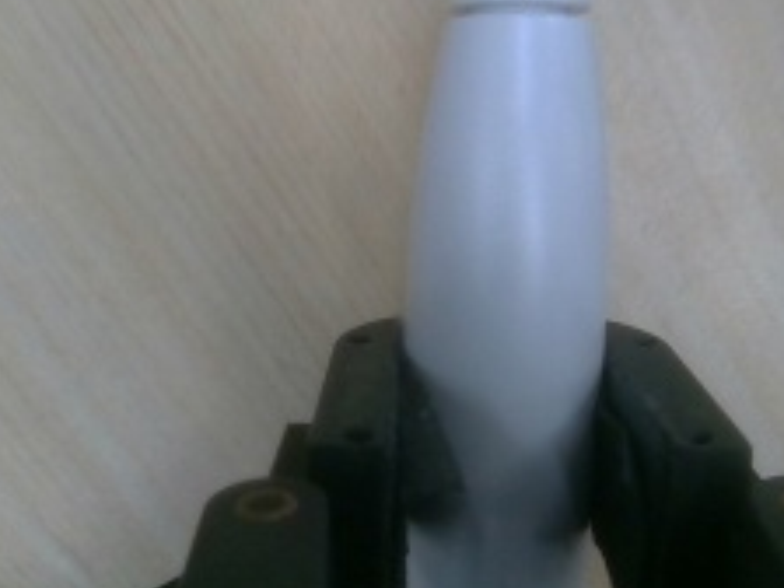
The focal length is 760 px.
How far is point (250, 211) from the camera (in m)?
0.120
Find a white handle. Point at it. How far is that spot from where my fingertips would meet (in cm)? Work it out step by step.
Where the fingertips would meet: at (482, 372), depth ≈ 11.2 cm
White handle: at (505, 225), depth ≈ 8.1 cm
Forward = object depth − fingertip depth = 8.1 − 11.2 = -3.1 cm
Right of the fingertips ≈ 0.0 cm
Down from the fingertips ≈ -1.7 cm
Distance = √(forward² + right² + down²) = √((-3.1)² + 0.0² + (-1.7)²) = 3.5 cm
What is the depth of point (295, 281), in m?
0.122
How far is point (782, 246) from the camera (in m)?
0.123
